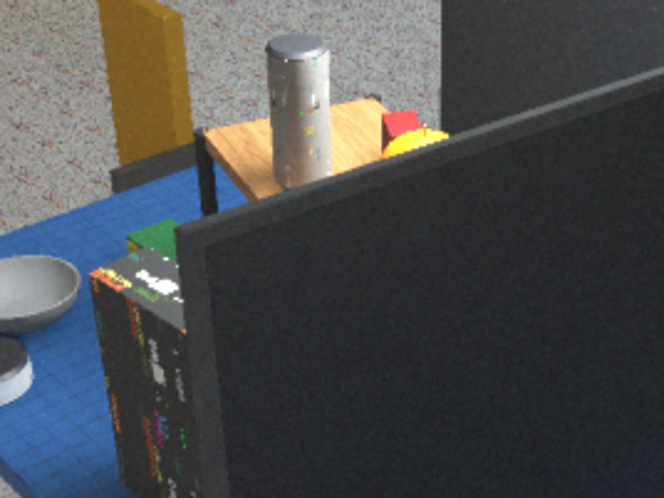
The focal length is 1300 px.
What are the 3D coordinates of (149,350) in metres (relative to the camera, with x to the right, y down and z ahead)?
(-0.144, 0.082, 1.066)

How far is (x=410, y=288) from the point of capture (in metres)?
0.62

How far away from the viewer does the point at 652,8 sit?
1608 mm

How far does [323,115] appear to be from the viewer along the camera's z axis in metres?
1.16

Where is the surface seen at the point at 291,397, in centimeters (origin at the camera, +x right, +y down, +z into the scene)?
(-1.9, 6.9, 60.9)

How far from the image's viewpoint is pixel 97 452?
4.101ft

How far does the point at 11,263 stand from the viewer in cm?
147.9

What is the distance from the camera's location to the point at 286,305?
58.3cm

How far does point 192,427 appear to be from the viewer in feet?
3.49

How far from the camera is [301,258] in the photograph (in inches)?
22.69
